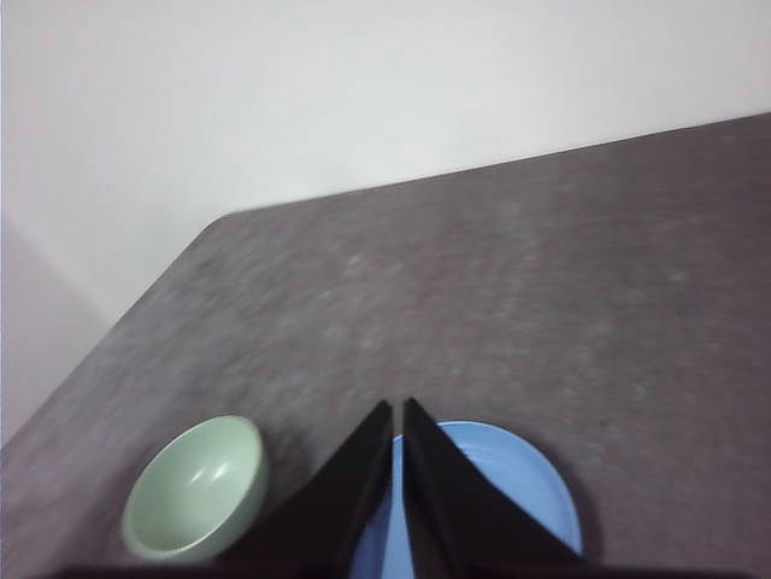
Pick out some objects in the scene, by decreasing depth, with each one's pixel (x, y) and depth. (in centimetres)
- light green cup: [206, 487]; 54.1 cm
- blue plate: [513, 466]; 42.4 cm

